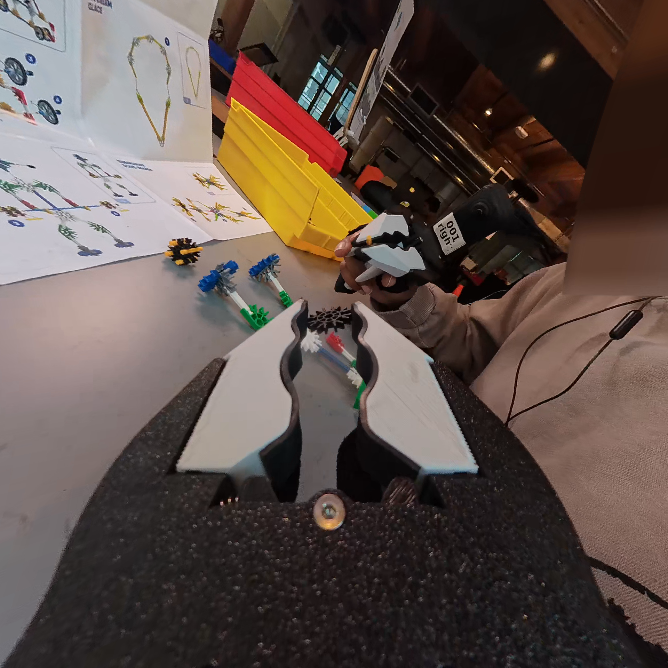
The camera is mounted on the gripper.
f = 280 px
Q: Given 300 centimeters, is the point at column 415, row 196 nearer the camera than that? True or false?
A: False
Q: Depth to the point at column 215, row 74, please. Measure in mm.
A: The point at column 215, row 74 sits about 2446 millimeters away.
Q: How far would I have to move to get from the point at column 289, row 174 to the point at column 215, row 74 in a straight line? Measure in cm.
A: Somewhere around 301.4 centimeters.
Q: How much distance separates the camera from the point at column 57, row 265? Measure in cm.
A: 17.8 centimeters from the camera.
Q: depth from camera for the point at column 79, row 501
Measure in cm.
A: It's about 11.2 centimeters away.
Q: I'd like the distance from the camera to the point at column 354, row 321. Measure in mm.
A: 127 millimeters, roughly.
